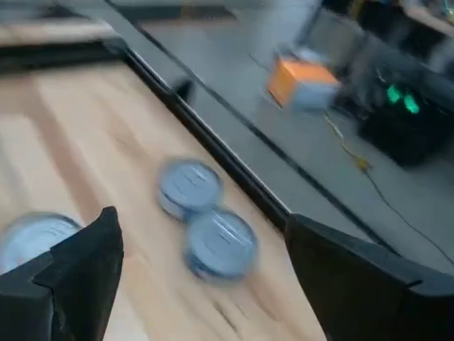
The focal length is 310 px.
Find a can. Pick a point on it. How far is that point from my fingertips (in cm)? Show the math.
Where the fingertips would meet: pixel (211, 224), depth ≈ 10.9 cm
Can: pixel (190, 186), depth ≈ 40.0 cm
Ahead = object depth − fingertip depth = 40.0 − 10.9 = 29.1 cm
Right of the fingertips ≈ 0.1 cm
Down from the fingertips ≈ 0.0 cm
Distance = √(ahead² + right² + down²) = √(29.1² + 0.1² + 0.0²) = 29.1 cm
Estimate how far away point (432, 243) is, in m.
1.830
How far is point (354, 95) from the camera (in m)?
2.966
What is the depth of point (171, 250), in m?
0.364
